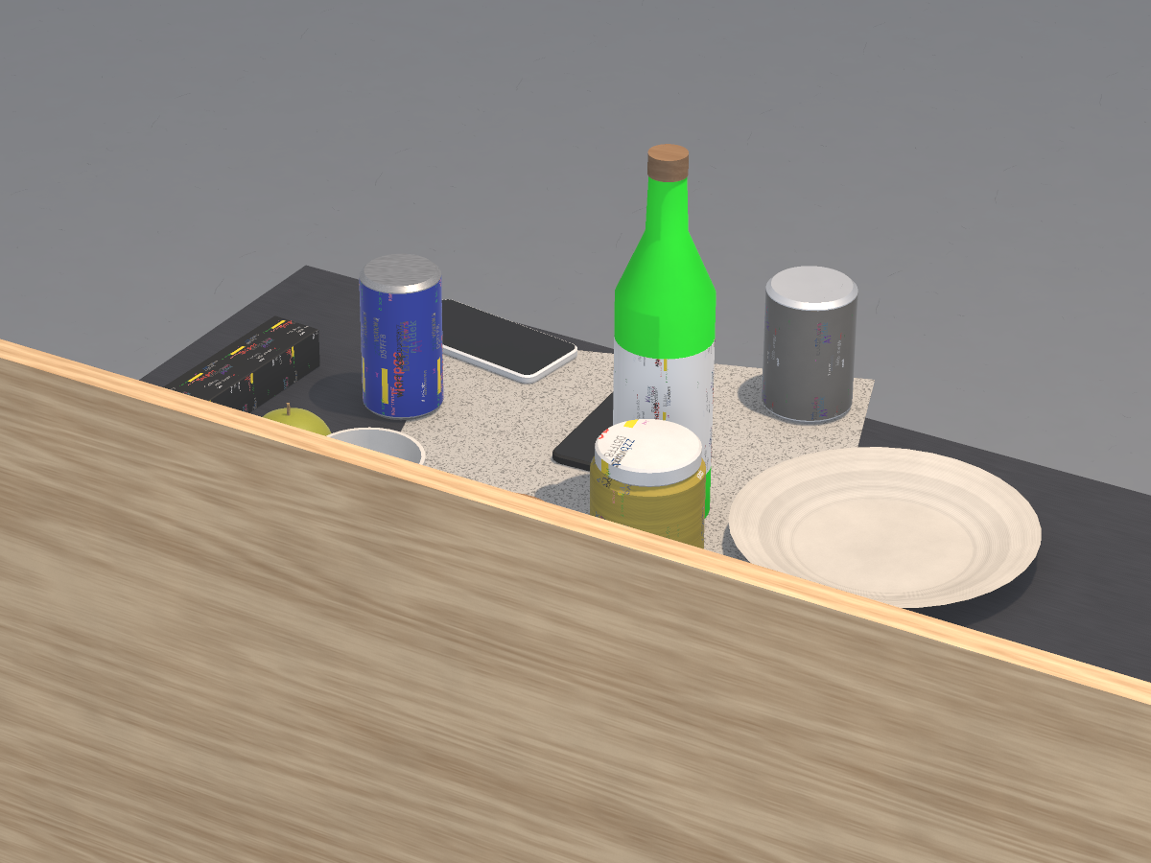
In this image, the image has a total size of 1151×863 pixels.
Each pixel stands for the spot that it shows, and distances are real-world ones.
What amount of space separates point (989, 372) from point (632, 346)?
172.6 centimetres

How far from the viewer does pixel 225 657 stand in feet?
6.810

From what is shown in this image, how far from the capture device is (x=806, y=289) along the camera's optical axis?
2.609 meters

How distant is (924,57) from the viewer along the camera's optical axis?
4.962 m

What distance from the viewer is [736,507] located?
8.145 ft

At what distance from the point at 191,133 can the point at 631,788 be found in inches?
113.83

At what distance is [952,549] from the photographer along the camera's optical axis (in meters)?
2.465

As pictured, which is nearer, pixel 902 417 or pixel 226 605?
pixel 226 605

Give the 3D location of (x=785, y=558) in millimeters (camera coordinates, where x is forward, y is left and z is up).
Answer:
(2444, -157, -95)

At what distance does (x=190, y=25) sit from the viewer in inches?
199.10

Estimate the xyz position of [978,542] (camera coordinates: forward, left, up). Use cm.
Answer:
(247.1, -30.6, -8.4)

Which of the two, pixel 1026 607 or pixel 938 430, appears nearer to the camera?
pixel 1026 607

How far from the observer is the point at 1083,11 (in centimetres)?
512.3

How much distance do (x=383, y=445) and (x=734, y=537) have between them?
0.273 metres

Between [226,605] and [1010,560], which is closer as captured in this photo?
[226,605]

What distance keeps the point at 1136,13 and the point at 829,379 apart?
104.67 inches

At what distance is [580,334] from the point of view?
416.8cm
